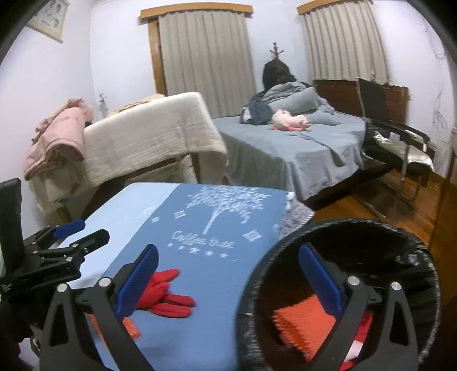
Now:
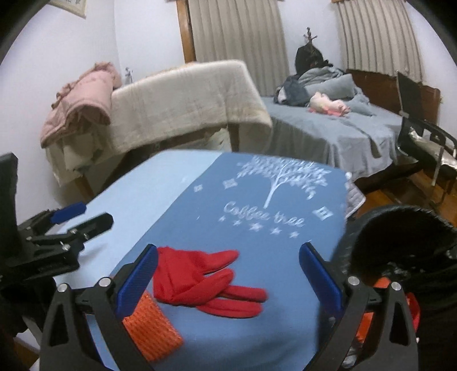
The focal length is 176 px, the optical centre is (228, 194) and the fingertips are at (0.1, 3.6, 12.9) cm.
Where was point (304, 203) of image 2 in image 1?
[238, 227]
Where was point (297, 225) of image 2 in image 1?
[228, 247]
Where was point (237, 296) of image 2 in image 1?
[173, 301]
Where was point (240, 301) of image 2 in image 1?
[176, 306]
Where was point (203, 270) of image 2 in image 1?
[153, 284]
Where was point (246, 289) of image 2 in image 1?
[179, 296]
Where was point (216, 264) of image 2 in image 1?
[162, 279]
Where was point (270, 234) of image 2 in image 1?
[204, 255]
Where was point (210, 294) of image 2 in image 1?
[153, 300]
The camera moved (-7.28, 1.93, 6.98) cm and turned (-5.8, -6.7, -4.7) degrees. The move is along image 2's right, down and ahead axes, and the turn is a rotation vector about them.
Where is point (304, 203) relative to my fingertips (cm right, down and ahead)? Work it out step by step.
Same point in image 1: (238, 227)
Lens distortion: too large to triangulate
Estimated depth ≈ 27.5 cm
Right of the camera ≈ 12.6 cm
Down from the camera ≈ 1.4 cm
From the fingertips = (right, down, depth) - fingertips = (12.6, 1.4, 27.5) - (0.1, 3.6, 12.9) = (12.5, -2.2, 14.6) cm
If I closed now, would that point be between the fingertips? no
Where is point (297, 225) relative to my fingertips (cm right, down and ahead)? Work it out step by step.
Same point in image 1: (228, 247)
Lens distortion: too large to triangulate
Estimated depth ≈ 23.9 cm
Right of the camera ≈ 10.0 cm
Down from the camera ≈ 4.5 cm
From the fingertips = (right, down, depth) - fingertips = (10.0, 4.5, 23.9) - (0.1, 3.6, 12.9) = (9.9, 0.9, 11.0) cm
If I closed now, would that point be between the fingertips? no
